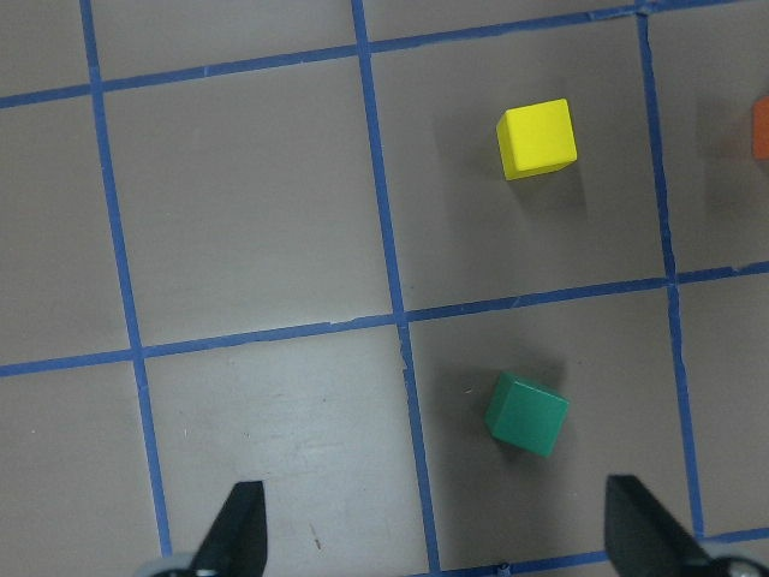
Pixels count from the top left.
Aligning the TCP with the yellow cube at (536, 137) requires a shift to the right.
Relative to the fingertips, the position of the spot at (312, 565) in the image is lower.
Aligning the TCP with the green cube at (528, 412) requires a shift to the right.
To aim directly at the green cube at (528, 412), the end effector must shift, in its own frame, down.
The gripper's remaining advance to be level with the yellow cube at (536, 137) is 29.7 centimetres.
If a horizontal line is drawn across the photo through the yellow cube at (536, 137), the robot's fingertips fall below it.
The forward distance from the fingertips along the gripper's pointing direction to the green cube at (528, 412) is 27.9 centimetres.
